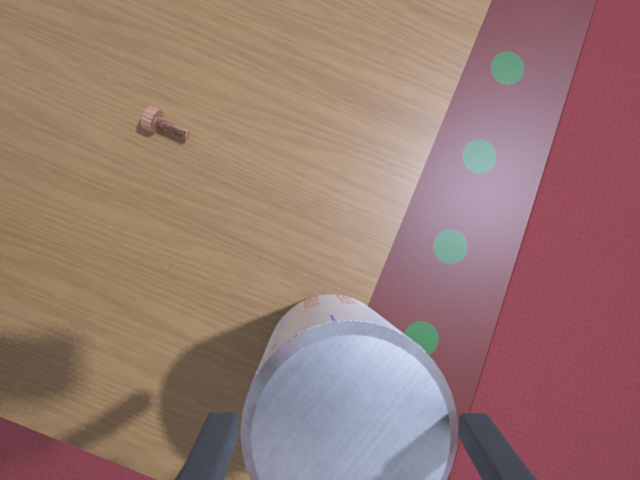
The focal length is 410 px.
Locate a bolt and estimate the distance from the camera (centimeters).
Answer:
(157, 122), 23.9 centimeters

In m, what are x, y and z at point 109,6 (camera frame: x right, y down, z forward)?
(-0.127, -0.141, 0.250)

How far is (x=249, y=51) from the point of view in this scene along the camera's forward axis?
0.826 feet

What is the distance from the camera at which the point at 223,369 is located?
24.3 cm

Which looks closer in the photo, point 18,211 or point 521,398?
point 18,211

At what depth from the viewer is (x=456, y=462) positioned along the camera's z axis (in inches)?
43.39

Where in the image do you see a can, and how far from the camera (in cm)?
(346, 400), 13.7 cm

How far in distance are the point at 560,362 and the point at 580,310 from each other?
152 mm

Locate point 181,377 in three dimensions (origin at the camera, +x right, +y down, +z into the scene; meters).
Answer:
(-0.081, 0.080, 0.242)

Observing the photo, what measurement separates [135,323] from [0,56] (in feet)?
0.584

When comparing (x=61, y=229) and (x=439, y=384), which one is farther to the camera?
(x=61, y=229)

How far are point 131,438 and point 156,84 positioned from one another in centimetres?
20.9

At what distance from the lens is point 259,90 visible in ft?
0.824

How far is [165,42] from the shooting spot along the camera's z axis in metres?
0.250

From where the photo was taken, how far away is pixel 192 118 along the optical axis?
24.9 centimetres

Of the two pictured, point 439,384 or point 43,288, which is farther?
point 43,288

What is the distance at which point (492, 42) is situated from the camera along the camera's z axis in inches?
10.20

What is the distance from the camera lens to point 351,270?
0.249m

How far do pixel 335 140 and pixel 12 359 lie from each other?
0.228 metres
